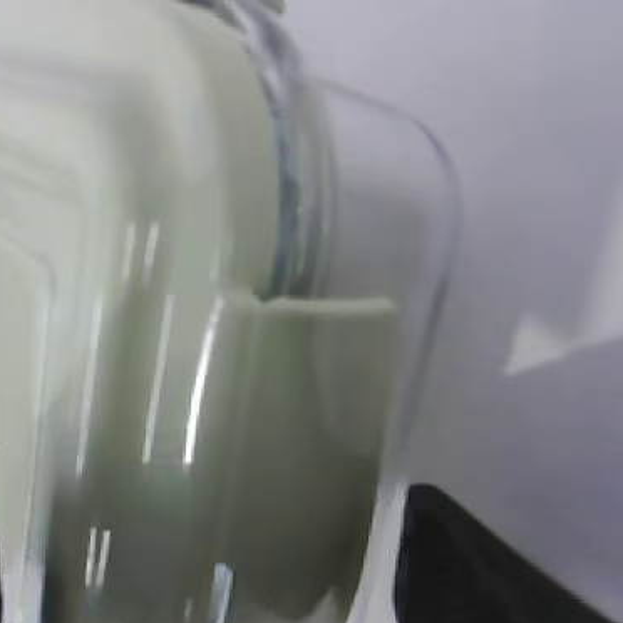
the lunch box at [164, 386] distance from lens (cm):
9.5
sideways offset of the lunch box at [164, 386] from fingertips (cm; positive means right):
-0.3
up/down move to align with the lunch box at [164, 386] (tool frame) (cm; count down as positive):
-3.3
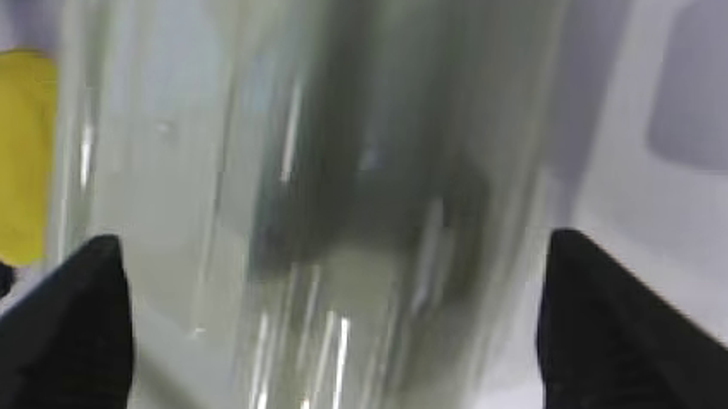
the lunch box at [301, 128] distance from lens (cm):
12.2
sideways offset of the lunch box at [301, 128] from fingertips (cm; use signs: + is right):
-0.4
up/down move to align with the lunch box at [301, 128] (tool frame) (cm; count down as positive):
-2.1
